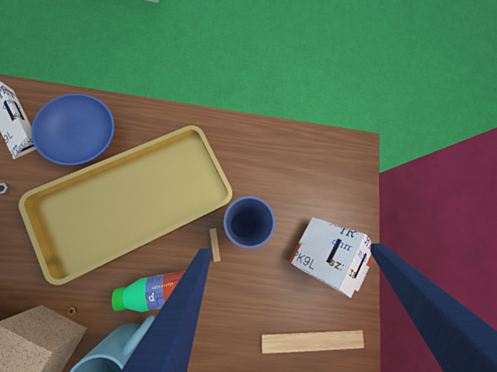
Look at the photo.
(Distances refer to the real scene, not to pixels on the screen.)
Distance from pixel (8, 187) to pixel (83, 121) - 5.9 inches
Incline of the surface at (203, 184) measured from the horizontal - 0°
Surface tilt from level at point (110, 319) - 0°
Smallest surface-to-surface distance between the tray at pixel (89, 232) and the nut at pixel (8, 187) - 1.5 inches
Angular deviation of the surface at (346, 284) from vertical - 55°
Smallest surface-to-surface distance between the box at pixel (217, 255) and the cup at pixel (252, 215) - 0.8 inches
